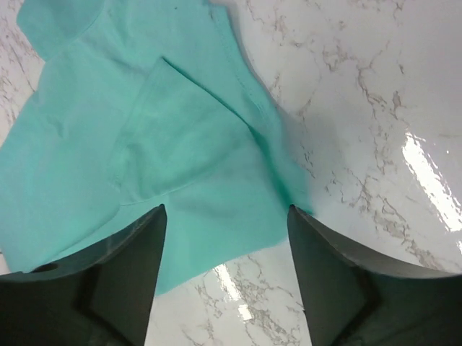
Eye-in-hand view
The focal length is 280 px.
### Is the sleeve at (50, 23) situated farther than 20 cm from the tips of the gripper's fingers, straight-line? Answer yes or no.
Yes

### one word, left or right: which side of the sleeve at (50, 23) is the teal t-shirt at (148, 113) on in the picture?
Right

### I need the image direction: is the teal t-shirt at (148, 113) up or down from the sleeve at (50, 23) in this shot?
Down

